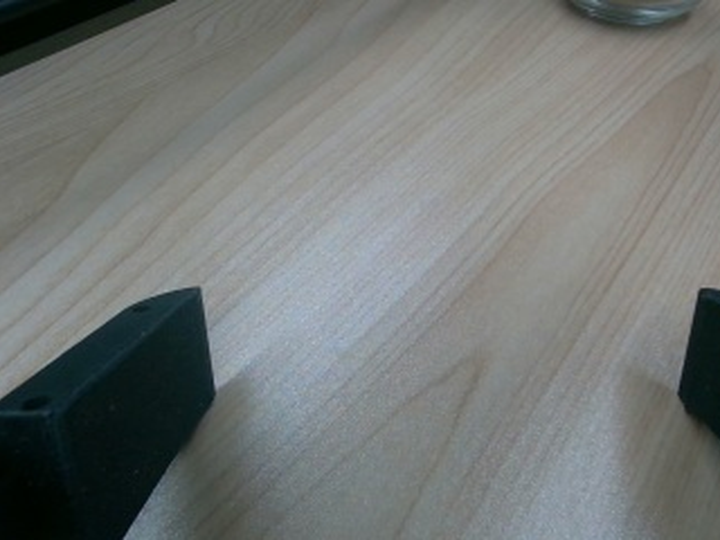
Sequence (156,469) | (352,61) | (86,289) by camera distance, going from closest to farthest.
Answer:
1. (156,469)
2. (86,289)
3. (352,61)

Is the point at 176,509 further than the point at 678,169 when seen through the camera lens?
No

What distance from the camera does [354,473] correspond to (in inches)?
3.38

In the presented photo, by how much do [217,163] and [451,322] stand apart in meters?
0.080

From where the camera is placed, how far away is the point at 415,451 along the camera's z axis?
0.287 feet

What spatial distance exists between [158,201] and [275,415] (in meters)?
0.069

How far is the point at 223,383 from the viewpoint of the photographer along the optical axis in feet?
0.323

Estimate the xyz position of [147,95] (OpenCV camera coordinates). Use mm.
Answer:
(-68, -56, 162)

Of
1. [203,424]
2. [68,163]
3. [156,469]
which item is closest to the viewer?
[156,469]

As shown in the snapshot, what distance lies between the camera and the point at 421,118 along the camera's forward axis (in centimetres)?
14.6

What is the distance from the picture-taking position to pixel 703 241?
0.366ft

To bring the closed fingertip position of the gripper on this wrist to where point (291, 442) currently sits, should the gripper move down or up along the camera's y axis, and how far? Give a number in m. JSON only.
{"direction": "down", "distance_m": 0.025}

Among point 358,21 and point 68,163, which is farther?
point 358,21

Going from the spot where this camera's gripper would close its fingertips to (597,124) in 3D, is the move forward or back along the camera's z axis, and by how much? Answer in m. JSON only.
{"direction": "forward", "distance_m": 0.029}

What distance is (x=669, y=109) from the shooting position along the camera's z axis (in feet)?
0.469

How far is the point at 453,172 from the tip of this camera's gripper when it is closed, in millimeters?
39

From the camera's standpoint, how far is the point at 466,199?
125 mm

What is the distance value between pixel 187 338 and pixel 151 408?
0.012 metres

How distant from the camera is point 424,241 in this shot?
0.384ft

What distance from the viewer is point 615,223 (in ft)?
0.383

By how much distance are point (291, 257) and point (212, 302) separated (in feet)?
0.066

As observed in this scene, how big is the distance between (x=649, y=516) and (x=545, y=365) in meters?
0.031

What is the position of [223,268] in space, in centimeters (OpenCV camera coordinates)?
(-3.1, 0.0, 11.6)

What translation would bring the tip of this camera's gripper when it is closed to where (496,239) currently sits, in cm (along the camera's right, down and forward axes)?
(1.3, -1.4, 0.5)

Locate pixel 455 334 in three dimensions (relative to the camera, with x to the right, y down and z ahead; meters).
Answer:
(0.020, 0.013, 0.101)

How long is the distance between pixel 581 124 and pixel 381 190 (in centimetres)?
6.6

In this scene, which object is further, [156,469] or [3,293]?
[3,293]
